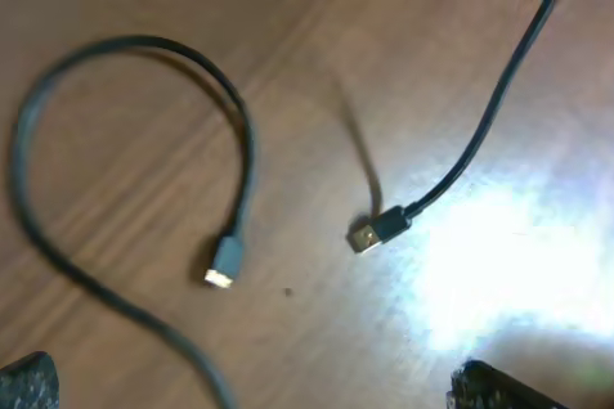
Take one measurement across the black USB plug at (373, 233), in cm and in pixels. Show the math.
Physical span ≈ 3.8 cm
Endpoints: (352, 247), (405, 214)
Apparent span = sqrt((405 - 352)^2 + (247 - 214)^2) = 62 px
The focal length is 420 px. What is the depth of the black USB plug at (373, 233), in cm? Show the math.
Depth = focal length * physical span / apparent span = 420 * 3.8 / 62 = 25.7 cm
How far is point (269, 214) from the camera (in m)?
0.240
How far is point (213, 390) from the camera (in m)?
0.218
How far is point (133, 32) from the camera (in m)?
0.242
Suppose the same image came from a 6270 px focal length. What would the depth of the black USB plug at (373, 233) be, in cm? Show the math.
Depth = focal length * physical span / apparent span = 6270 * 3.8 / 62 = 384.3 cm
